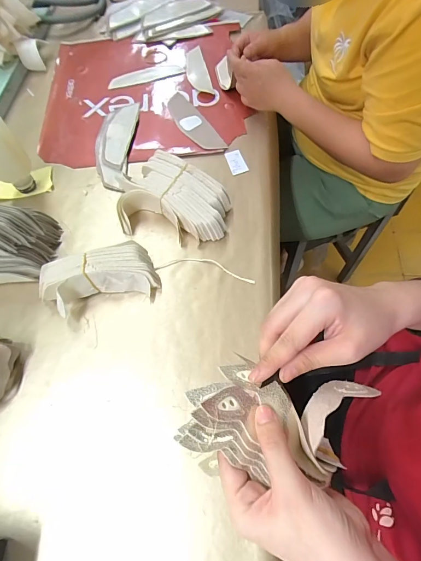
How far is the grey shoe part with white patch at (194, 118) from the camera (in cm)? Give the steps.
Edges: (173, 94), (222, 150)
True size: about 14.1 cm
Size in pixels = sqrt((222 - 173)^2 + (150 - 94)^2) = 74 px
Focal length: about 330 px
Depth = focal length * true size / size in pixels = 330 * 14.1 / 74 = 62.9 cm
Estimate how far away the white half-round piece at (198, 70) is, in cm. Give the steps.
Edges: (197, 46), (213, 95)
True size: about 10.9 cm
Size in pixels = sqrt((213 - 197)^2 + (95 - 46)^2) = 52 px
Depth = focal length * true size / size in pixels = 330 * 10.9 / 52 = 69.2 cm
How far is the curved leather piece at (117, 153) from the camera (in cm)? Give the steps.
Edges: (124, 106), (116, 191)
True size: about 15.3 cm
Size in pixels = sqrt((124 - 116)^2 + (191 - 106)^2) = 85 px
Depth = focal length * true size / size in pixels = 330 * 15.3 / 85 = 59.4 cm
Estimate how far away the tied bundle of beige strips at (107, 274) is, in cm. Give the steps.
Edges: (38, 292), (153, 265)
True size: about 16.5 cm
Size in pixels = sqrt((153 - 38)^2 + (292 - 265)^2) = 118 px
Depth = focal length * true size / size in pixels = 330 * 16.5 / 118 = 46.1 cm
